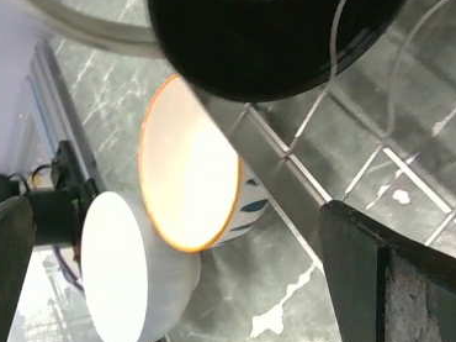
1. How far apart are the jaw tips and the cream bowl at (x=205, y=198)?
Approximately 16.9 centimetres
